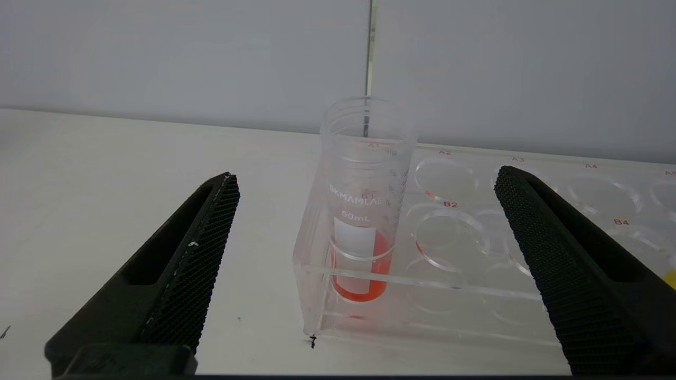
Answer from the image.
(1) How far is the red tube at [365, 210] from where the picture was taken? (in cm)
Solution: 12 cm
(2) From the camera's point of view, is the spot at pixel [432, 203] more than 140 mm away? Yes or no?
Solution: yes
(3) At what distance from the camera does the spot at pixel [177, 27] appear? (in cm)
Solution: 26 cm
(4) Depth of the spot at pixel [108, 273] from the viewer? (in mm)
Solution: 210 mm
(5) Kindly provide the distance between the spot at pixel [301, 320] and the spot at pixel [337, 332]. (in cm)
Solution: 2 cm
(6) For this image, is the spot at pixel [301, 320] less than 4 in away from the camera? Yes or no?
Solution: no
